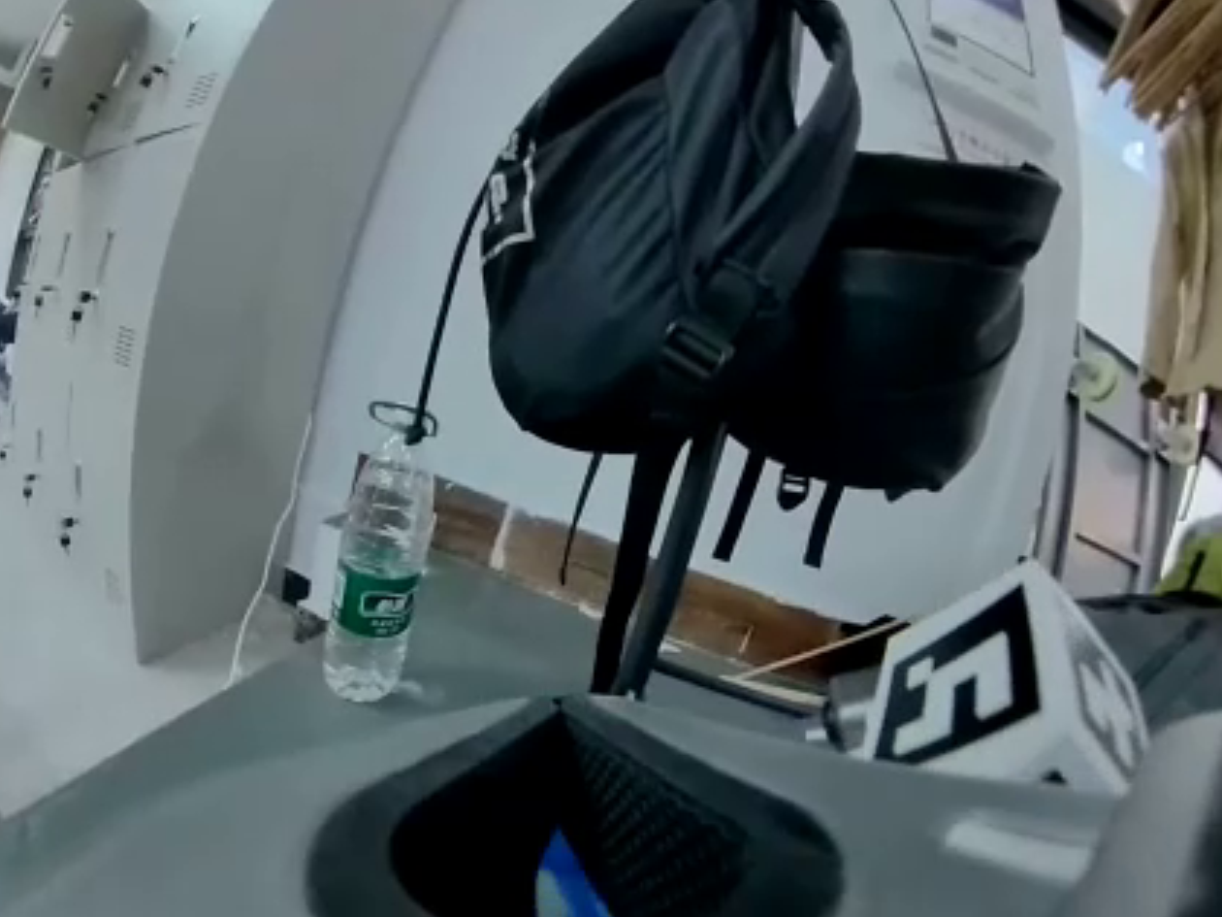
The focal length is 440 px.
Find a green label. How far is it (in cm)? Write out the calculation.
Pixel: (370, 604)
Edge pixels: (336, 598), (411, 611)
Size in the image = sqrt((411 - 336)^2 + (611 - 598)^2) = 76 px
Actual size: about 7.7 cm
Depth = focal length * actual size / size in the image = 440 * 7.7 / 76 = 44.6 cm
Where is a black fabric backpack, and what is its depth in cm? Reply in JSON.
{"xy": [699, 266], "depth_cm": 19.3}
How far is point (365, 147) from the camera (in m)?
0.751
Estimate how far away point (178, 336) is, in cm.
55.9
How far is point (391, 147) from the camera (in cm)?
82.4
